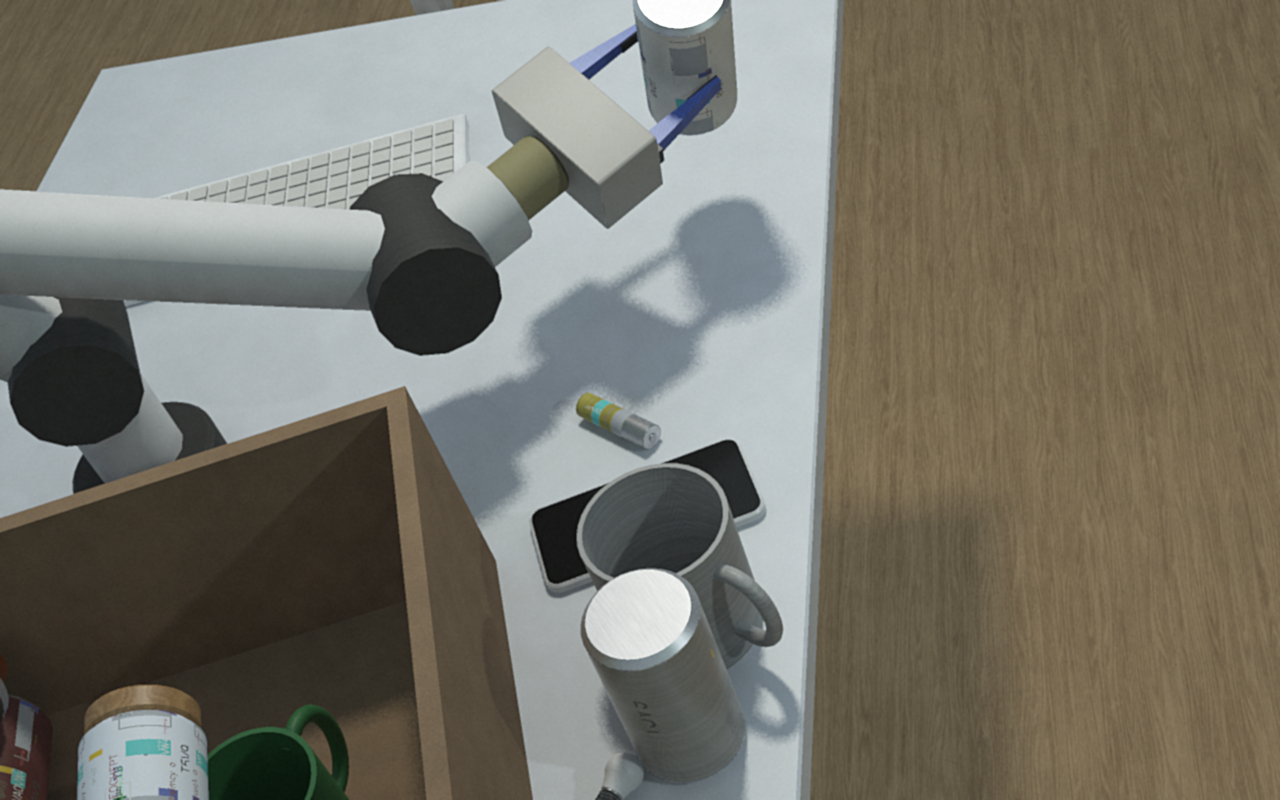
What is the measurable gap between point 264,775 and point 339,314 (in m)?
0.478

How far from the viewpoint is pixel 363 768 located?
1.018 metres

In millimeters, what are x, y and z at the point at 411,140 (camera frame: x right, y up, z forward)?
(-197, 224, 1447)

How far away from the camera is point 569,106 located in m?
1.126

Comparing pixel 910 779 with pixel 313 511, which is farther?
pixel 910 779

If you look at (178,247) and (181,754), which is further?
(178,247)

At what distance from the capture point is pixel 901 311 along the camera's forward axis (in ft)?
8.219

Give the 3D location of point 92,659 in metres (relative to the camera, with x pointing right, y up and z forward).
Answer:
(-0.355, -0.168, 1.087)

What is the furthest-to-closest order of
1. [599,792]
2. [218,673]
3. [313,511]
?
[218,673], [313,511], [599,792]

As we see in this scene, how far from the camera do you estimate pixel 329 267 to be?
1071 millimetres

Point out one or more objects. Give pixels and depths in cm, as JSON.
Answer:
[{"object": "battery", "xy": [618, 420], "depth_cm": 114.5}]

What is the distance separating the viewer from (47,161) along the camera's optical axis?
3453mm

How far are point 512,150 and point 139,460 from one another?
346mm

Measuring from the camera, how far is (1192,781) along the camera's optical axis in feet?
6.156

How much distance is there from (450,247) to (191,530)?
0.237 metres

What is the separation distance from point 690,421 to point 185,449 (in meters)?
0.370

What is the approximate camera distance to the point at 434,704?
0.824 meters

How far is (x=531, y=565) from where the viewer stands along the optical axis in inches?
43.25
